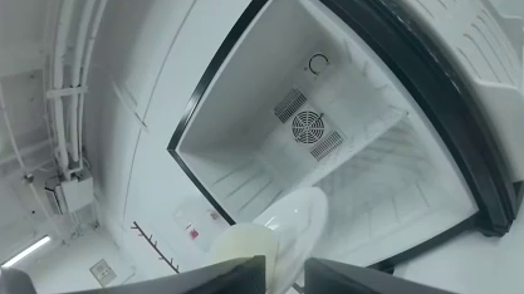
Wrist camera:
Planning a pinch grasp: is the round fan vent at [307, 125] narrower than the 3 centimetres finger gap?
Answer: No.
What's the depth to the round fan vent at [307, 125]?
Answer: Approximately 45.9 centimetres.
